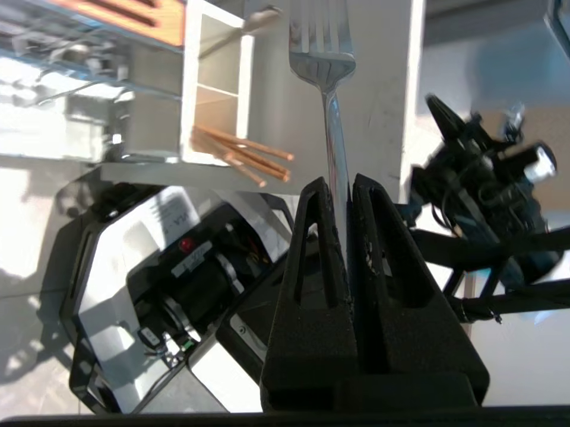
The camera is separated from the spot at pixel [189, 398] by 20 in.
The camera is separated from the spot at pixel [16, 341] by 32 in.
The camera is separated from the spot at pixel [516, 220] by 22 in.
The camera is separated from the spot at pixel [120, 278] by 27 in.
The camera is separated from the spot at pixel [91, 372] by 27 in.
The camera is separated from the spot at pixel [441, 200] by 24 in.
